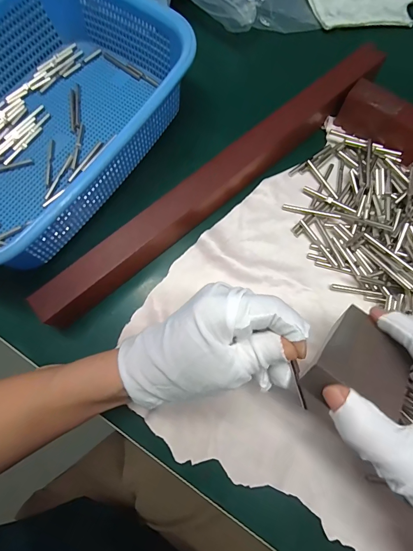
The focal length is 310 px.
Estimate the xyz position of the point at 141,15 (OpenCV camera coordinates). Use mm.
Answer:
(-61, -244, 294)

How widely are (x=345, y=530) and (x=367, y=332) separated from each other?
0.153 m

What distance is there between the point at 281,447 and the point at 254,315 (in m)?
0.139

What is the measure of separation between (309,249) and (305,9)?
0.302 m

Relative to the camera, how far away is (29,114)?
0.332 metres

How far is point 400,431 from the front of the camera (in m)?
0.160

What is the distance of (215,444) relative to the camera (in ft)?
0.819

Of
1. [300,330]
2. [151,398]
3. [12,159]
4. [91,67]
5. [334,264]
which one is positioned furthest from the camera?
[91,67]

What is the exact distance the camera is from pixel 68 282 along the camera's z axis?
0.250m

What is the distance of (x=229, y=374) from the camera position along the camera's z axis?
0.182 m

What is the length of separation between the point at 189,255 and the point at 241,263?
0.161ft

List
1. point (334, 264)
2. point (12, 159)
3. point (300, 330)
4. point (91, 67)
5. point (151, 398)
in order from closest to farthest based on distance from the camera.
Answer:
point (300, 330) < point (151, 398) < point (334, 264) < point (12, 159) < point (91, 67)

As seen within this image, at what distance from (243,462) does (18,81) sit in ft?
1.447

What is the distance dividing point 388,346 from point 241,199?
18.2 cm

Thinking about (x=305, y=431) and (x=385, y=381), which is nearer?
(x=385, y=381)

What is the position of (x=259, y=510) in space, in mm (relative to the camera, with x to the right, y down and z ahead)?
(40, 178, 237)

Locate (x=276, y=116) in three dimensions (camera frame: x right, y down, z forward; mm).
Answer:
(65, -148, 292)

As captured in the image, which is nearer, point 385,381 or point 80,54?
point 385,381

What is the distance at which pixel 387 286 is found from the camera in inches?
10.70

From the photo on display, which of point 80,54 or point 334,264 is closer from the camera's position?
point 334,264

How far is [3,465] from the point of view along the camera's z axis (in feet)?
0.795

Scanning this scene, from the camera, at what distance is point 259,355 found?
0.611 feet

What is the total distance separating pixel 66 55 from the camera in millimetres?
354
